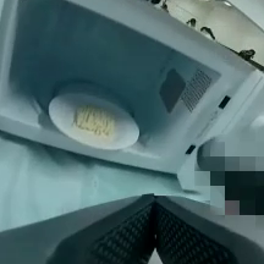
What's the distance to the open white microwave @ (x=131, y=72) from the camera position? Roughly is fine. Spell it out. four hundred fifty millimetres
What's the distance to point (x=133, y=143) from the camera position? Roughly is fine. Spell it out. three hundred five millimetres
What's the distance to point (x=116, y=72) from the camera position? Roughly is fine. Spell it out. four hundred forty-six millimetres
